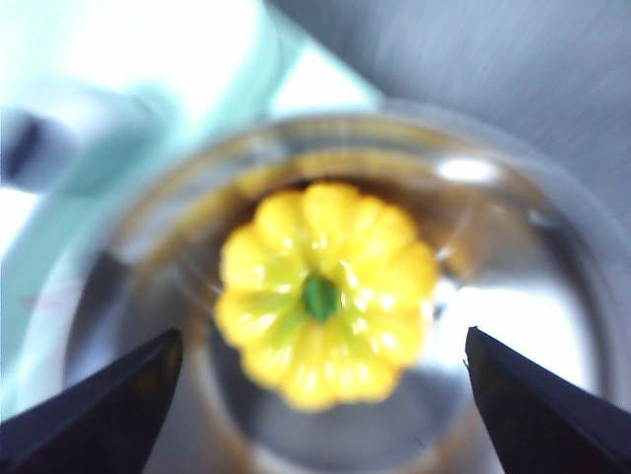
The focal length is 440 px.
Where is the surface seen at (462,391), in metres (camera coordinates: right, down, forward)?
(0.068, 0.076, 0.217)

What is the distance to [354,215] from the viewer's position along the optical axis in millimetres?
143

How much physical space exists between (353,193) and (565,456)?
92 mm

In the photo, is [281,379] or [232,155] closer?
[232,155]

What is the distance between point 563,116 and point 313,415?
0.21 m

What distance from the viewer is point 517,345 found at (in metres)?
0.21

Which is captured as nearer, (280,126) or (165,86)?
(280,126)

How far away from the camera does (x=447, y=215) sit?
172 mm

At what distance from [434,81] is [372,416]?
0.18 m

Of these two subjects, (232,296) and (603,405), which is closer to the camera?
(603,405)

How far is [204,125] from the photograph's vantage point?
15.8cm

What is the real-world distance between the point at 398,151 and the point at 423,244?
1.37 inches

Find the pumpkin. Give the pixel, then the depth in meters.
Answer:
[324, 290], 0.140 meters

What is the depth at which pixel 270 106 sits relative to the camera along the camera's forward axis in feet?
0.56

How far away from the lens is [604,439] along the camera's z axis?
7.1 centimetres

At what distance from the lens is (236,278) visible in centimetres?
14.5

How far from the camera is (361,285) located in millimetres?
141

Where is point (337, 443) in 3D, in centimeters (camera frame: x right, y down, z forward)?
(0.7, 10.5, 22.4)
